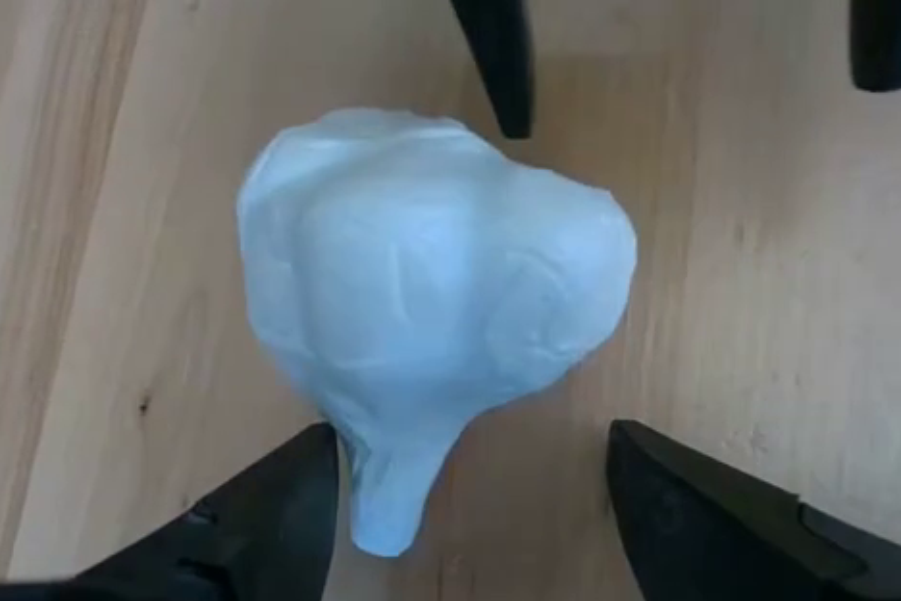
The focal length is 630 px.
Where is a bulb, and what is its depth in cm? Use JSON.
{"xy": [424, 305], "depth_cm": 7.6}
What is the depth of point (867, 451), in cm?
9.7
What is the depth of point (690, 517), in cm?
8.0
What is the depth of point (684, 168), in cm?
11.5
